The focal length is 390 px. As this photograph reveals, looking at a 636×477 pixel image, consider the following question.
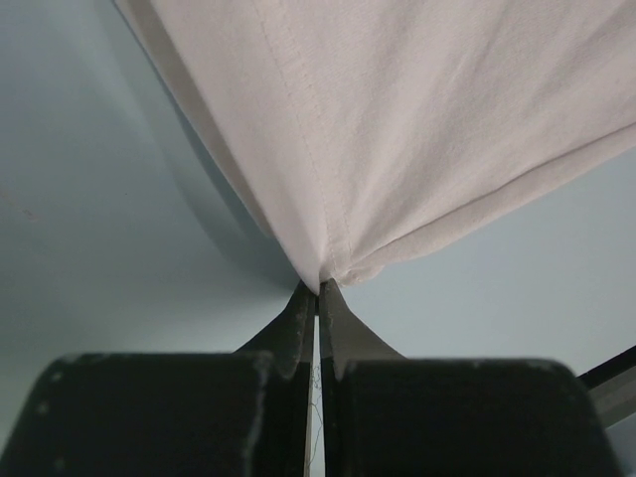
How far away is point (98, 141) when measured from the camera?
0.10 meters

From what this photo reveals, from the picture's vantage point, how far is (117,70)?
0.10 metres

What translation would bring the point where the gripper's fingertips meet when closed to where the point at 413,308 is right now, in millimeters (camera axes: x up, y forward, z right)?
(-15, 40, 47)

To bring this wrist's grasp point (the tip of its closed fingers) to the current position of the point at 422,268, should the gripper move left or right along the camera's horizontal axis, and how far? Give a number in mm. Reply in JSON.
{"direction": "right", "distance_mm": 48}

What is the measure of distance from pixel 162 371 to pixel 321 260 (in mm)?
116

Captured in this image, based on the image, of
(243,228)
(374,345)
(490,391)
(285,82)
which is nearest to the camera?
(490,391)

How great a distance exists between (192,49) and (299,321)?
7.4 cm

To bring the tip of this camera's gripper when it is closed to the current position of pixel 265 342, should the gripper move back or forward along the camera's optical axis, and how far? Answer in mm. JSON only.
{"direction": "back", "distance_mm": 63}

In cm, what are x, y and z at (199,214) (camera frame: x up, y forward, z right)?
(0.9, 12.6, -4.0)

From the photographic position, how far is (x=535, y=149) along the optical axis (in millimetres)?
154

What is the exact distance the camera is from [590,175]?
0.575 ft

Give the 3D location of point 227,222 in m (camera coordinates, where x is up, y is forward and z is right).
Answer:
(0.007, 0.132, -0.032)

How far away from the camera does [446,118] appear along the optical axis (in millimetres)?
134

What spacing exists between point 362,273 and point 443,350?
95mm

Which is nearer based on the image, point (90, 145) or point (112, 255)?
point (90, 145)

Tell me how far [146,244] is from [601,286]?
0.855 ft

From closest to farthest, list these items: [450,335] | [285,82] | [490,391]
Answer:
[490,391] → [285,82] → [450,335]

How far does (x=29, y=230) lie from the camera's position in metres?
0.11

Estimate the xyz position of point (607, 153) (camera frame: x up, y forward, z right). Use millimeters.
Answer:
(38, 165, 123)

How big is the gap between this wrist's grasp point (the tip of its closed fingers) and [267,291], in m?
0.02

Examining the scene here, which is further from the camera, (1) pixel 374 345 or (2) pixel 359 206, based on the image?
(2) pixel 359 206

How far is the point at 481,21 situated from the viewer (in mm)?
117

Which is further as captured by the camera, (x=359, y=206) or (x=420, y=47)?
(x=359, y=206)

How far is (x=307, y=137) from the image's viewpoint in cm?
12.1

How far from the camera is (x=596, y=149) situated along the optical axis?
0.534ft

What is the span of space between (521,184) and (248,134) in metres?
0.12

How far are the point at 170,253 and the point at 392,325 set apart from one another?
0.11 m
